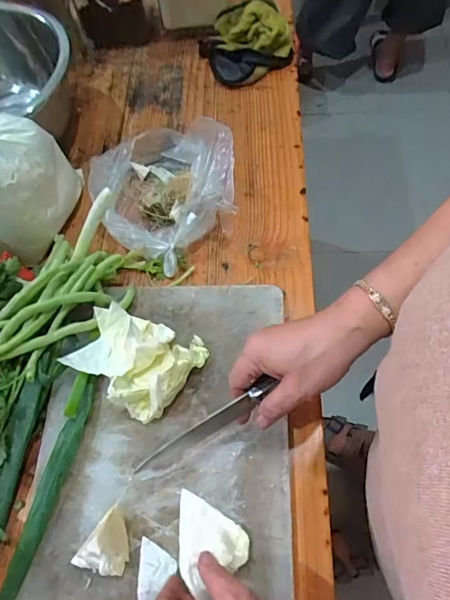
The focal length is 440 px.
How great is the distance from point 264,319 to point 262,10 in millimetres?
464

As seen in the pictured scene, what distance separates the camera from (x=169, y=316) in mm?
496

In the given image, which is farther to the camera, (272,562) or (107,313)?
(107,313)

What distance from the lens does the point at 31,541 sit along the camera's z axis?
39.7 cm

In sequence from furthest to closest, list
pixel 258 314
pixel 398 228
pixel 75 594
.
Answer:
pixel 398 228 → pixel 258 314 → pixel 75 594

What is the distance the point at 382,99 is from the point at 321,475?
1.490 metres

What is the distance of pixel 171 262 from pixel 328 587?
1.179 feet

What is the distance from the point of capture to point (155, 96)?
0.661 metres

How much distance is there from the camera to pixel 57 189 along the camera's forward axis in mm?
513

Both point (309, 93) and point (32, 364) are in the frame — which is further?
point (309, 93)

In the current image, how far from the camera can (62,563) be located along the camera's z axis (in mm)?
397

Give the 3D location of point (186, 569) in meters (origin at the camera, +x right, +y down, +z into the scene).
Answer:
(-0.032, 0.223, 0.366)

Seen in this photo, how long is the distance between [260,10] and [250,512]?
2.148 feet

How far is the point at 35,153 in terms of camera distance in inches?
18.62

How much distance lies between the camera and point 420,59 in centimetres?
164.1

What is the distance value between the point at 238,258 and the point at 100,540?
324 millimetres

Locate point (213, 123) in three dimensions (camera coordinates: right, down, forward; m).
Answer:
(-0.013, -0.203, 0.509)

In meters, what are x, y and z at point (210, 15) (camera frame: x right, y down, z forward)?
(-0.022, -0.428, 0.665)

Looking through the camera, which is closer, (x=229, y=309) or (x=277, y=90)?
(x=229, y=309)

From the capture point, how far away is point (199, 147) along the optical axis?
556mm

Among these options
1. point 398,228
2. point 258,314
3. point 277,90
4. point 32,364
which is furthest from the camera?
point 398,228

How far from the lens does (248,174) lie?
0.587 meters

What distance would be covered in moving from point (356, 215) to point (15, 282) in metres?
1.528
